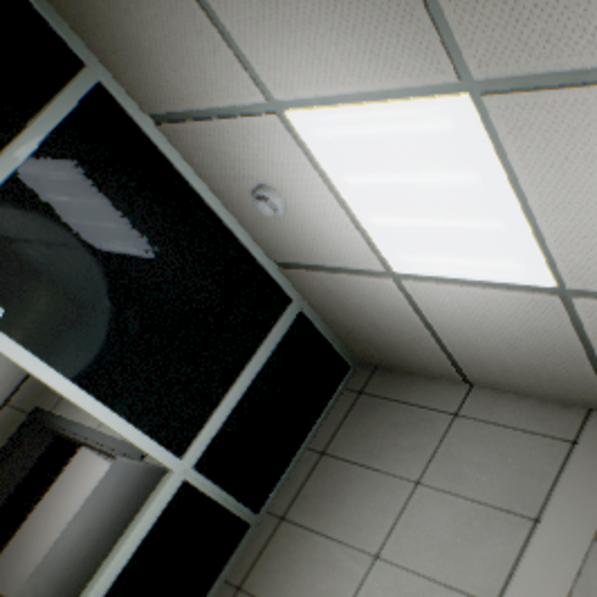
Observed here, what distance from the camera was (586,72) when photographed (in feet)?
7.02

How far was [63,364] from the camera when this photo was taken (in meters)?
3.77

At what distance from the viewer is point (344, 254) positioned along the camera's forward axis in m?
3.89

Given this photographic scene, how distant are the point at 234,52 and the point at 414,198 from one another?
34.4 inches

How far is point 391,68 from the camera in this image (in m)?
2.63

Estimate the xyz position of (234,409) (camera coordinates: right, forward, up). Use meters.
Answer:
(-0.35, 4.40, -0.68)

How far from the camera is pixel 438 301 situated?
3.69m

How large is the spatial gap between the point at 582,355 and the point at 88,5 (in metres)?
2.59

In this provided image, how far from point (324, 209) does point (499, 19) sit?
1574 millimetres

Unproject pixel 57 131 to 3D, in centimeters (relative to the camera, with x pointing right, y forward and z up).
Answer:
(-101, 373, 70)

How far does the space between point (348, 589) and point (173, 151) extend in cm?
246

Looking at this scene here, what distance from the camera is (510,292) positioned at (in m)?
3.23

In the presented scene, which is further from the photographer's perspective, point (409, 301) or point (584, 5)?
point (409, 301)

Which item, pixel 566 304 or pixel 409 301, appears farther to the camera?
pixel 409 301

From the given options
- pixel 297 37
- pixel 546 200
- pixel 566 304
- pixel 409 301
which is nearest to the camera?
pixel 546 200

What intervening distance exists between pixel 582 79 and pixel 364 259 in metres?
1.77

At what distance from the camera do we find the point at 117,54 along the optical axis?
12.0 feet

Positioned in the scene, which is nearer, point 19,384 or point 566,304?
point 566,304

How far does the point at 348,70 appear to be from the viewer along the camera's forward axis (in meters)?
2.78

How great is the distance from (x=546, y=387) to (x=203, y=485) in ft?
6.73

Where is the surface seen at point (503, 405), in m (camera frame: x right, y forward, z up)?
(1.20, 4.03, -0.62)

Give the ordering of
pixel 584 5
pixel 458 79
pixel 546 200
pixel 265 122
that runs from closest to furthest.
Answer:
pixel 584 5, pixel 458 79, pixel 546 200, pixel 265 122

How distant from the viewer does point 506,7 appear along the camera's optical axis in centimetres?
215
